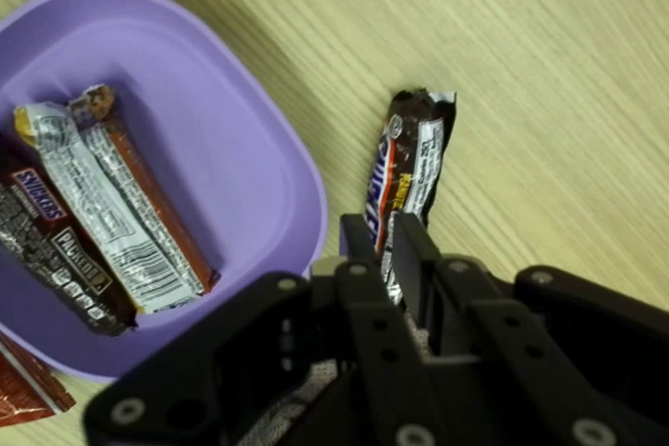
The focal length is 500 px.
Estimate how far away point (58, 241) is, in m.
0.249
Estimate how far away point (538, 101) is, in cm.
26.8
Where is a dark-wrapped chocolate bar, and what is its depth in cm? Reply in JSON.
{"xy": [18, 203], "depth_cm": 24.2}
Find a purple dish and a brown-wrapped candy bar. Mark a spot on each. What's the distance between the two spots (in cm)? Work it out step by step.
Purple dish: pixel (101, 31), depth ≈ 23.9 cm
Brown-wrapped candy bar: pixel (95, 110), depth ≈ 23.4 cm
Gap across the image ≈ 3.9 cm
Depth gap = 23.9 - 23.4 = 0.5 cm
Distance = √(gap across the image² + depth gap²) = √(3.9² + 0.5²) = 3.9 cm
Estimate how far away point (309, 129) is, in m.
0.265
